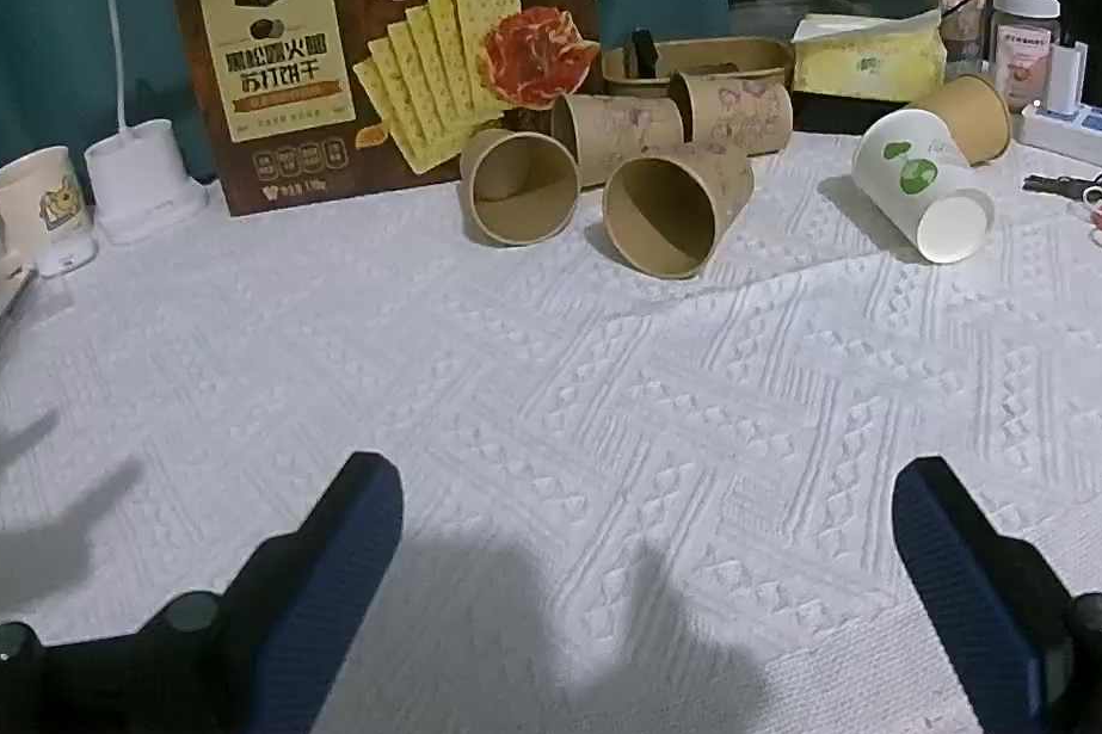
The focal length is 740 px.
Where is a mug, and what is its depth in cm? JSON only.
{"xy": [31, 211], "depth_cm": 47.4}
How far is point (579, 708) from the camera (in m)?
0.208
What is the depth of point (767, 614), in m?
0.236
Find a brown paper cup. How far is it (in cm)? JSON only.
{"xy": [515, 179], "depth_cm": 49.4}
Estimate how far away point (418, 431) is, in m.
0.329
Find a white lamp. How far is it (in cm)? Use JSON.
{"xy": [143, 190], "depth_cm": 54.5}
